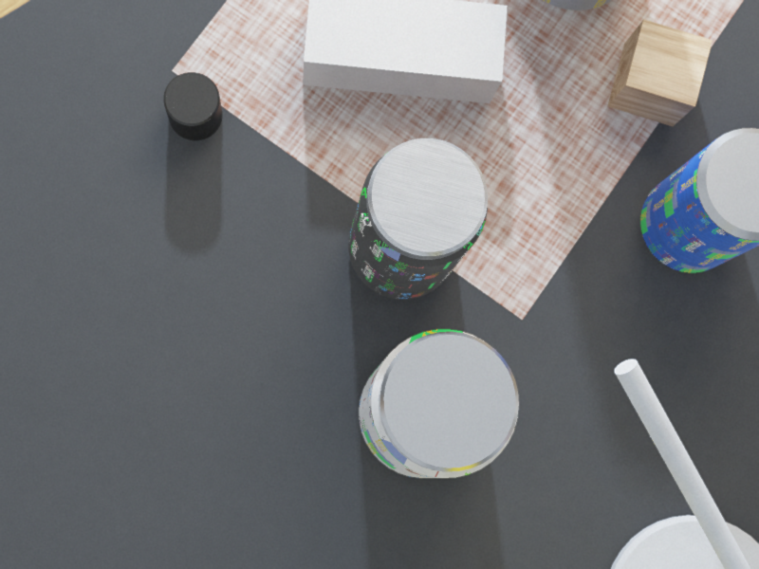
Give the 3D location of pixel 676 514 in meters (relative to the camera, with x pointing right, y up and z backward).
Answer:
(0.191, -0.148, -0.801)

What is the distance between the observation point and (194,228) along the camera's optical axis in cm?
80.5

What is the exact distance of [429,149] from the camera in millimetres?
667

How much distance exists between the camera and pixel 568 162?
831 mm

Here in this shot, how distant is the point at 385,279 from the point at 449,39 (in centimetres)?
16.3

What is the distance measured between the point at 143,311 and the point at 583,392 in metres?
0.29

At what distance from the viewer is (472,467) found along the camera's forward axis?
66.0cm

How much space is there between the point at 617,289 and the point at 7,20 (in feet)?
1.44

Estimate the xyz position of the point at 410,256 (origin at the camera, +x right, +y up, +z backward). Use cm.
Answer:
(1.7, 1.5, -66.8)

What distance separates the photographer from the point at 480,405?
0.66m

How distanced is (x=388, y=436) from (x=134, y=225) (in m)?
0.24

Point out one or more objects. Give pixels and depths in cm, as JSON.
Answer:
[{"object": "cylinder", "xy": [193, 105], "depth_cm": 77.9}, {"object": "can", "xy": [707, 206], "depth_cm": 70.9}]

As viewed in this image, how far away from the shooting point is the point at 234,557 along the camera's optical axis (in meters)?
0.78

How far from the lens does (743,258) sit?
32.69 inches

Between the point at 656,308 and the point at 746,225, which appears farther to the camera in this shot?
the point at 656,308

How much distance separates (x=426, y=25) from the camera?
2.584 feet

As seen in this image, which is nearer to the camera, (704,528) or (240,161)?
(704,528)
